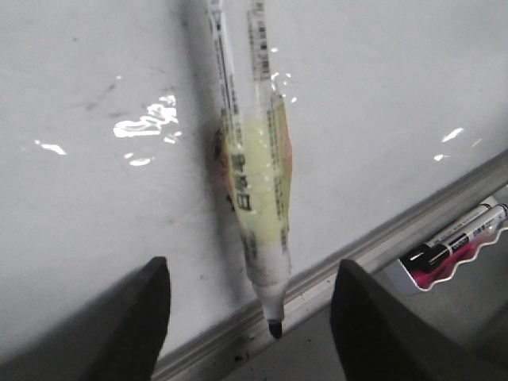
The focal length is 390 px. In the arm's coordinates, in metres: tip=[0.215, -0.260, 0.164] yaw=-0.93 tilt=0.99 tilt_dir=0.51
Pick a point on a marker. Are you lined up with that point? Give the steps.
Marker: pixel (259, 198)
Spot straight below the gripper: (230, 319)
Offset right in the image ~ 0.000 m
Offset up in the image ~ 0.024 m
Image right, in the arm's axes = (cos(yaw), sin(yaw)) = (cos(-0.93), sin(-0.93)) = (0.598, -0.802)
Image up, in the arm's axes = (-sin(yaw), cos(yaw)) = (0.802, 0.598)
Move = offset right * image right + offset up * image up = 0.000 * (0.598, -0.802) + 0.024 * (0.802, 0.598) = (0.019, 0.014) m
New position = tip + move = (0.215, -0.260) + (0.019, 0.014) = (0.234, -0.246) m
Length of the move = sqrt(0.019**2 + 0.014**2) = 0.024 m
Lined up (within 0.02 m)? 0.024 >= 0.02, so no
